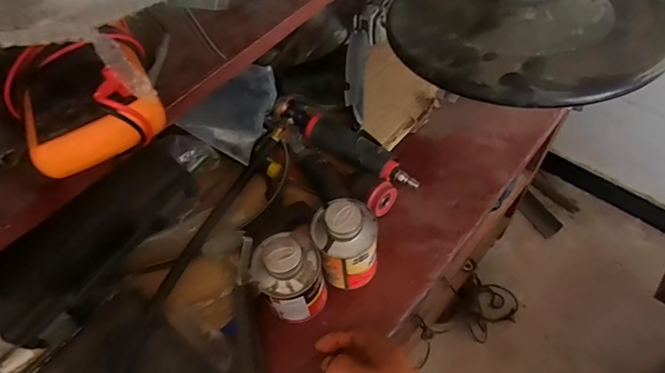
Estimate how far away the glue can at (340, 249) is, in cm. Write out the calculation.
Edges: (344, 198), (344, 289)
True size: about 9.6 cm
Size in the image = 289 - 198 = 91 px
Focal length: about 430 px
Depth = focal length * true size / size in the image = 430 * 9.6 / 91 = 45.4 cm
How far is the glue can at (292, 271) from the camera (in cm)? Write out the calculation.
Edges: (291, 231), (291, 322)
True size: about 9.2 cm
Size in the image = 322 - 231 = 91 px
Depth = focal length * true size / size in the image = 430 * 9.2 / 91 = 43.5 cm
